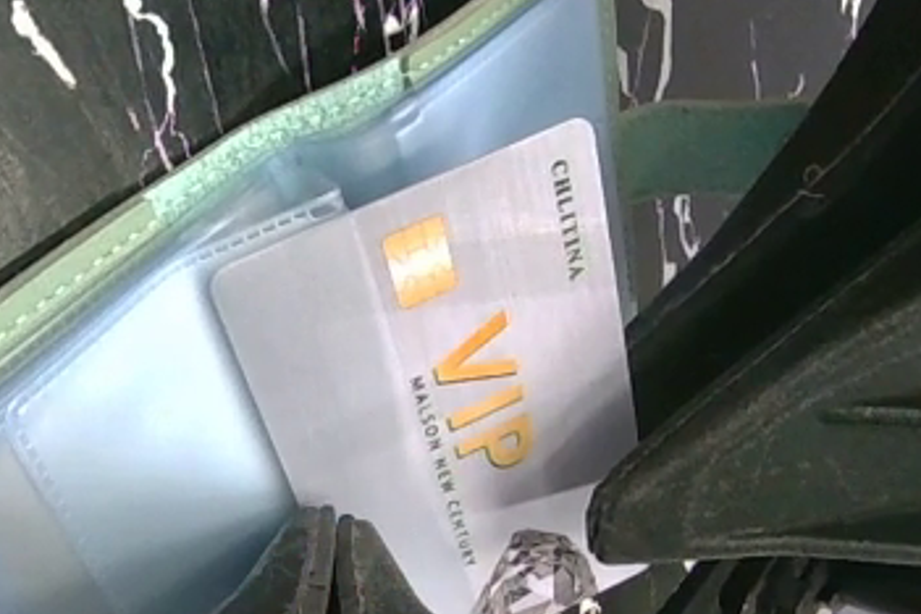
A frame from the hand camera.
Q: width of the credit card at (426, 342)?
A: ~5.3 centimeters
